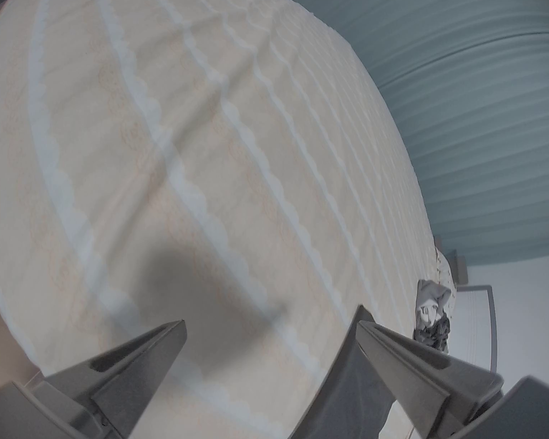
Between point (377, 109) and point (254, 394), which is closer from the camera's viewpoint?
point (254, 394)

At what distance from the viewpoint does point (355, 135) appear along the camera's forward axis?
14.09 inches

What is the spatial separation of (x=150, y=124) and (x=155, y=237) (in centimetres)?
8.1

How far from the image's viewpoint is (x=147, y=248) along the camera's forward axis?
0.315 ft

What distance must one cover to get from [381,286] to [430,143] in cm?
141.9

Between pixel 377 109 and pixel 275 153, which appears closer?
pixel 275 153

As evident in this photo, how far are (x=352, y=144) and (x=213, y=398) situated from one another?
0.408 meters

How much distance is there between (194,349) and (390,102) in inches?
66.18

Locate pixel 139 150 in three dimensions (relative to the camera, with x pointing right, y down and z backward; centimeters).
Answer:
(-8.8, -4.7, -10.3)

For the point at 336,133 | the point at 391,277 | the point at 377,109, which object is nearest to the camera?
the point at 336,133

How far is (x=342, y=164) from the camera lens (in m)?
0.284

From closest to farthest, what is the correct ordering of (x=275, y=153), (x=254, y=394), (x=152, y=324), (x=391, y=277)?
(x=152, y=324) → (x=254, y=394) → (x=275, y=153) → (x=391, y=277)

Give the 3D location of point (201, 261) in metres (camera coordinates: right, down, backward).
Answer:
(-0.049, 0.028, -0.116)

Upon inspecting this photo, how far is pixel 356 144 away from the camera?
1.144 feet

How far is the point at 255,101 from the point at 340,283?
235 millimetres

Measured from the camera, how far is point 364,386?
0.623ft

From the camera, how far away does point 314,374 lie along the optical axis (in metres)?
0.158

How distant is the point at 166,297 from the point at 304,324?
130mm

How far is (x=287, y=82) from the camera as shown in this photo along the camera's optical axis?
235 mm

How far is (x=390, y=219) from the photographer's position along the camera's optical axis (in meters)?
0.398

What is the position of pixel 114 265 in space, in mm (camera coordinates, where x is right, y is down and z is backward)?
(-89, 24, -81)

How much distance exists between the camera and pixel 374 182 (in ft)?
1.208
